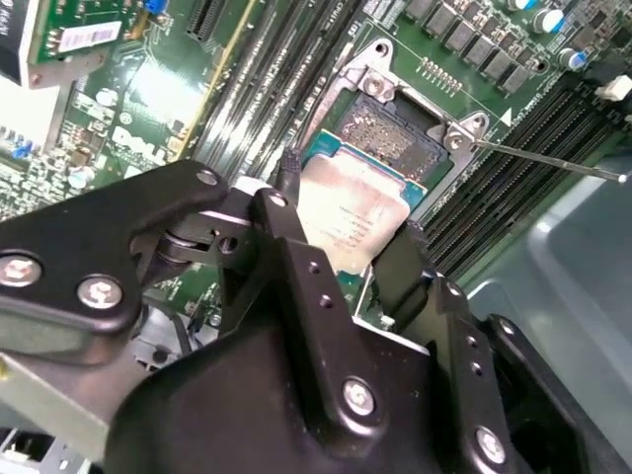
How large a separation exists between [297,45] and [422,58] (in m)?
0.05

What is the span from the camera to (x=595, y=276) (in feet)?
0.55

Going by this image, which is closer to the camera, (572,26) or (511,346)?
(511,346)

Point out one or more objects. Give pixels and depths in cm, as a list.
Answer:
- open socket (391, 128): 17.9 cm
- cpu (354, 213): 14.4 cm

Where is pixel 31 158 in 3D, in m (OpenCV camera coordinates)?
(-0.142, -0.038, 0.194)

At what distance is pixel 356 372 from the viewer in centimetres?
6.5

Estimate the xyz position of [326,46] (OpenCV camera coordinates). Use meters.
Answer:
(0.005, -0.079, 0.163)

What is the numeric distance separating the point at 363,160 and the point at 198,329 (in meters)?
0.16

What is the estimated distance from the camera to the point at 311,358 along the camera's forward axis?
64 mm

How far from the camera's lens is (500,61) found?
15.9 centimetres

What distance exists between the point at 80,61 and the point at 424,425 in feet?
0.49

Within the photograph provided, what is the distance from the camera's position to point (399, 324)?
124mm

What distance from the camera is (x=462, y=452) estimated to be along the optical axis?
0.06m

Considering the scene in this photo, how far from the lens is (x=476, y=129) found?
0.590ft

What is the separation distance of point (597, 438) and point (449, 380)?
3.8 cm

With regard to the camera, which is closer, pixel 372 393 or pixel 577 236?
pixel 372 393

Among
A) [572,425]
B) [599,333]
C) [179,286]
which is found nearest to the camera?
[572,425]

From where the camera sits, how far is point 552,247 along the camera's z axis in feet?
0.64
